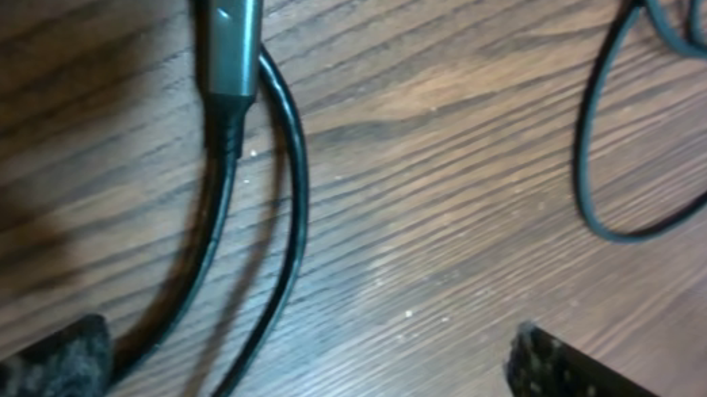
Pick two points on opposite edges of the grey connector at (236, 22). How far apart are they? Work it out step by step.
Physical size ≈ 1.0 cm
Edge pixels: (209, 22), (260, 22)
Apparent size = 260 - 209 = 51 px
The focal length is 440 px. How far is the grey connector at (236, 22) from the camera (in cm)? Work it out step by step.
Depth = focal length × physical size / apparent size = 440 × 1.0 / 51 = 8.6 cm
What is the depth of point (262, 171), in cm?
11.4
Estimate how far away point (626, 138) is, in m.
0.171
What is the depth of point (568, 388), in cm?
7.4
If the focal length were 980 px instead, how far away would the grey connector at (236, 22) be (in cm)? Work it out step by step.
Depth = focal length × physical size / apparent size = 980 × 1.0 / 51 = 19.2 cm
